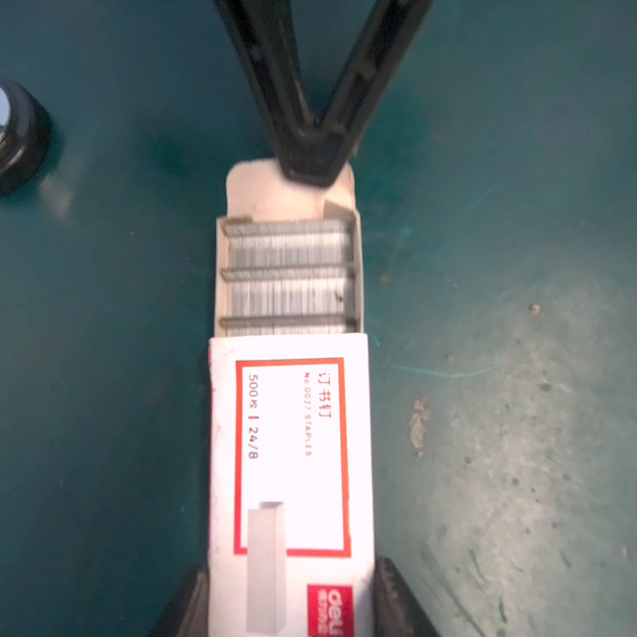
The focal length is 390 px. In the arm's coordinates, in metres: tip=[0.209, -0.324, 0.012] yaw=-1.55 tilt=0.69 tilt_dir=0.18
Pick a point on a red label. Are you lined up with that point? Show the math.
Red label: at (331, 613)
Going straight down, the gripper lands at: (288, 573)
Offset right in the picture: about 0.010 m
Offset up in the picture: about -0.004 m
Picture right, in the arm's axes = (cos(yaw), sin(yaw)) = (cos(-1.55), sin(-1.55)) = (0.021, -1.000)
Picture up, in the arm's axes = (-sin(yaw), cos(yaw)) = (1.000, 0.021)
Move = offset right * picture right + offset up * picture up = 0.010 * (0.021, -1.000) + (-0.004) * (1.000, 0.021) = (-0.004, -0.010) m
New position = tip + move = (0.209, -0.324) + (-0.004, -0.010) = (0.205, -0.334) m
Distance to move = sqrt((-0.004)^2 + (-0.010)^2) = 0.011 m
Lined up (within 0.02 m)? 0.011 < 0.02, so yes
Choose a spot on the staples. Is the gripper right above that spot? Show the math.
Staples: at (287, 277)
Going straight down, the gripper lands at: (288, 573)
Offset right in the picture: about 0.000 m
Offset up in the picture: about 0.069 m
Picture right, in the arm's axes = (cos(yaw), sin(yaw)) = (cos(-1.55), sin(-1.55)) = (0.021, -1.000)
Picture up, in the arm's axes = (-sin(yaw), cos(yaw)) = (1.000, 0.021)
Move = offset right * picture right + offset up * picture up = 0.000 * (0.021, -1.000) + 0.069 * (1.000, 0.021) = (0.069, 0.001) m
New position = tip + move = (0.209, -0.324) + (0.069, 0.001) = (0.278, -0.323) m
Distance to move = sqrt(0.069^2 + 0.001^2) = 0.069 m
Lined up (within 0.02 m)? 0.069 >= 0.02, so no
